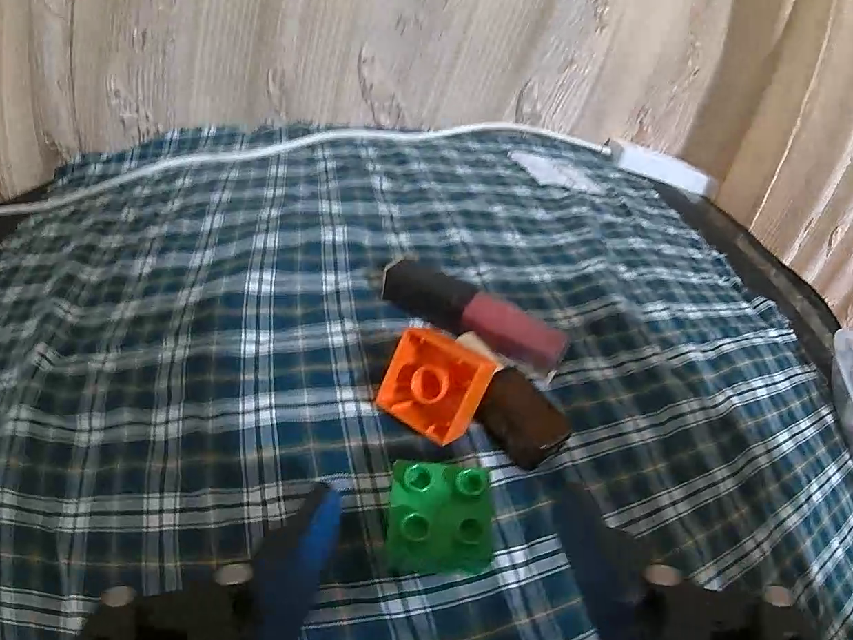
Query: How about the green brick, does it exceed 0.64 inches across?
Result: yes
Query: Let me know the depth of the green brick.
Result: ~4.6 inches
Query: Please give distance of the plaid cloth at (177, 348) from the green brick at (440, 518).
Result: ~5.3 inches
